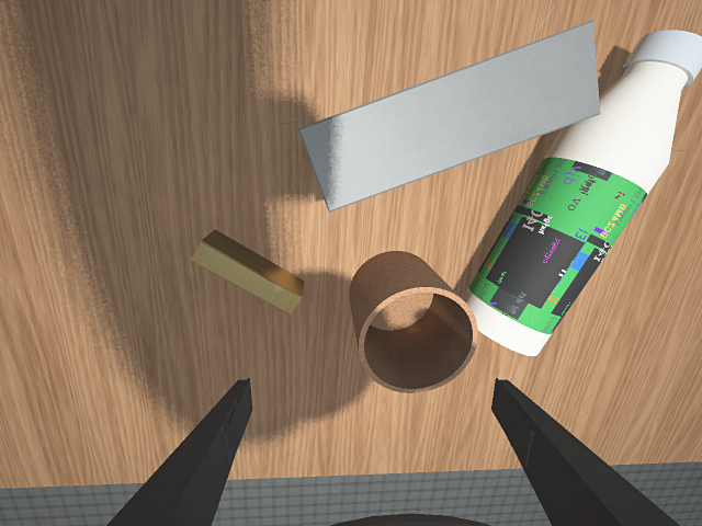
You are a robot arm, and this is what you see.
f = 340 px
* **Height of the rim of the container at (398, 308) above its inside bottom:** 2 inches
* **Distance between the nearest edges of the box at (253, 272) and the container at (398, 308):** 1 inch
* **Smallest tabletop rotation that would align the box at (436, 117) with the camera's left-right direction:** 19 deg
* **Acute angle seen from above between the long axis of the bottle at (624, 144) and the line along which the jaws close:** 66 deg
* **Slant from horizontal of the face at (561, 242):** 29 deg
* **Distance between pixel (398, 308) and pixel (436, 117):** 5 inches
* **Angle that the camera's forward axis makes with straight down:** 20 deg
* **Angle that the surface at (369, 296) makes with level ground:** 89 deg
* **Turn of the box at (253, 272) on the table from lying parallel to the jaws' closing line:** 34 deg
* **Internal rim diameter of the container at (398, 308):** 2 inches
